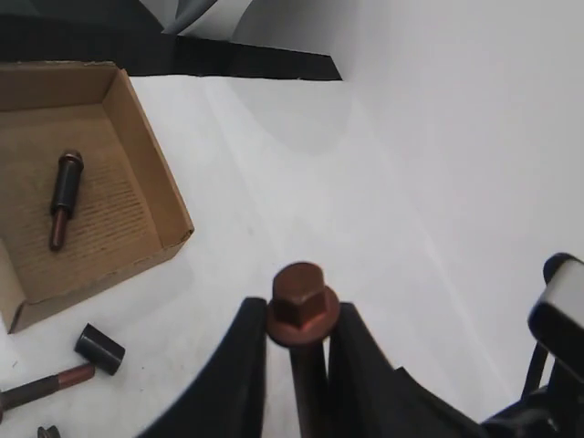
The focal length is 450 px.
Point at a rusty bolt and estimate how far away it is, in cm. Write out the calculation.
Pixel: (303, 309)
Opposite edges: (303, 262), (303, 345)
Apparent size = 345 − 262 = 83 px
Real size ≈ 1.9 cm
Depth = focal length × real size / apparent size = 450 × 1.9 / 83 = 10.3 cm
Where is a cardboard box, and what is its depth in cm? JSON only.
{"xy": [130, 224], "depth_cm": 37.3}
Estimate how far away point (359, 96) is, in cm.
72.9
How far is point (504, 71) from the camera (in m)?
0.581
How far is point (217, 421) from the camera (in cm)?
7.3
